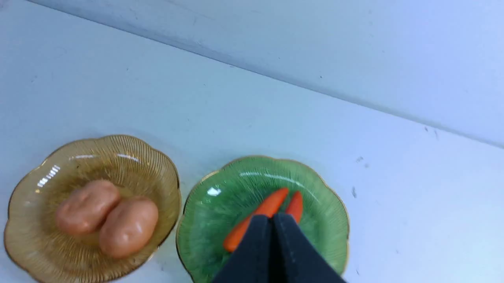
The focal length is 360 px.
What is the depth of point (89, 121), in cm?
66.9
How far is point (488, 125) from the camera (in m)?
0.641
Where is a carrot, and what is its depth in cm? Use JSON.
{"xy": [268, 207], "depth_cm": 54.7}
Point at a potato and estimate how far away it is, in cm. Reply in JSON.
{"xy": [83, 210], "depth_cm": 50.1}
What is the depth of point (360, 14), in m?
0.545
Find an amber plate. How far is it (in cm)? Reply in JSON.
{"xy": [60, 258], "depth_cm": 51.5}
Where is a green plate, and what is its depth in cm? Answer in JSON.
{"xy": [230, 193], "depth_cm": 58.2}
